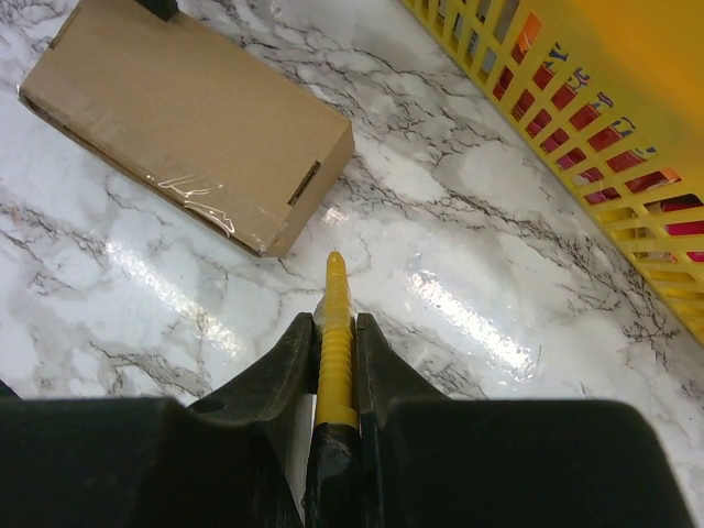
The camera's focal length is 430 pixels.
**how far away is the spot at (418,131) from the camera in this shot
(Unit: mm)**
~303 mm.

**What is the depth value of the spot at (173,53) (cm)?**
~25.6 cm.

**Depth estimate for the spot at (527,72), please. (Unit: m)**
~0.228 m.

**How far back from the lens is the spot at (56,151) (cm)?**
~30.8 cm.

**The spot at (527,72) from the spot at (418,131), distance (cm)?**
~8.9 cm.

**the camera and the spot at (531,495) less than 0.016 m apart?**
No.

